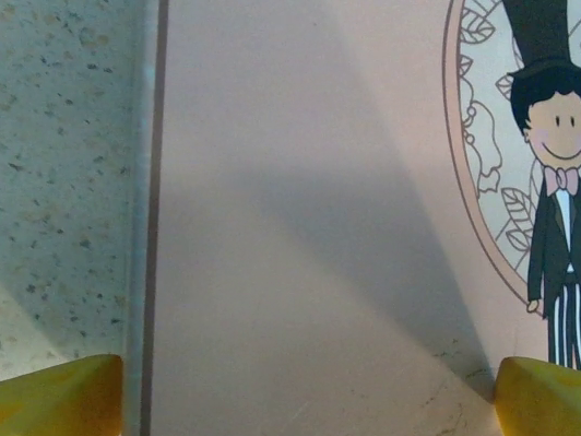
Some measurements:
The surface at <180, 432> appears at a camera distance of 7 cm.
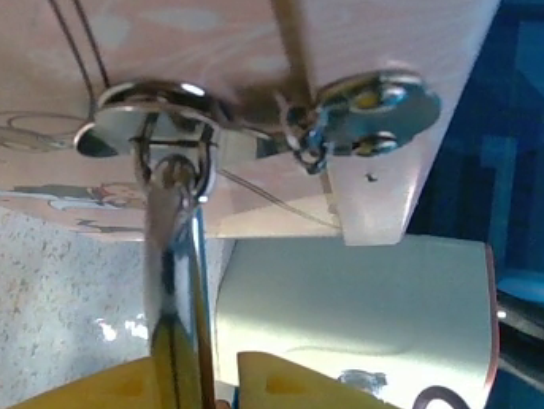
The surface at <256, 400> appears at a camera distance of 8 cm.
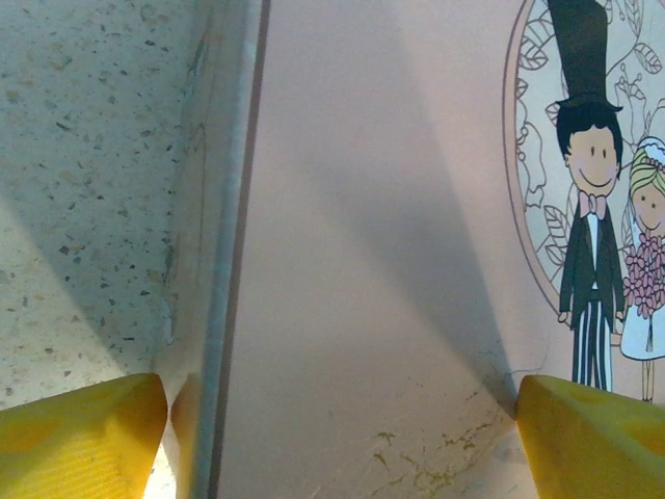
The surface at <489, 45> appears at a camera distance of 9 cm.
